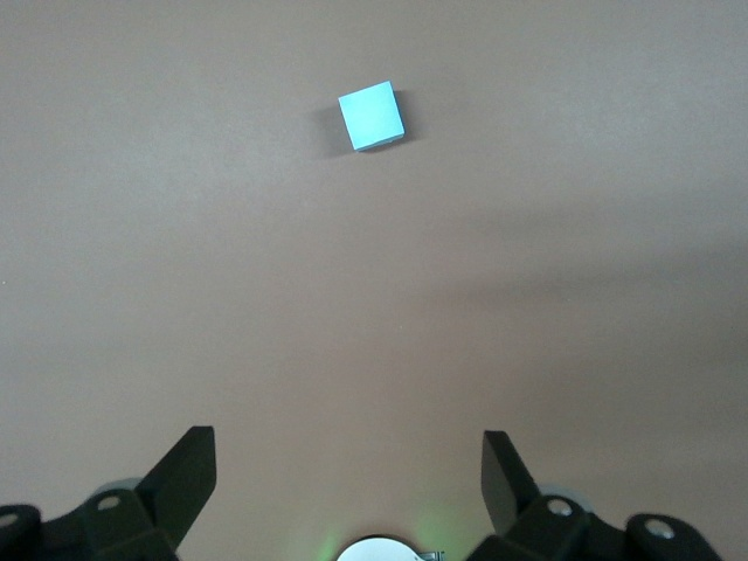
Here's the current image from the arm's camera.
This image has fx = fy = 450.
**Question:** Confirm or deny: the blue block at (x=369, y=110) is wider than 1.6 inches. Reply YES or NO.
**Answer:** YES.

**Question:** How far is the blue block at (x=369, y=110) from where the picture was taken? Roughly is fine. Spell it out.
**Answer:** Twenty inches.

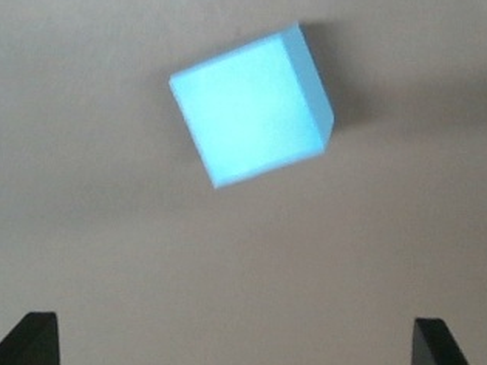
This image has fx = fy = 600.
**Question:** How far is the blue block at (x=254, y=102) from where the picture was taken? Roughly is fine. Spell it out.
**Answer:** Eleven inches.

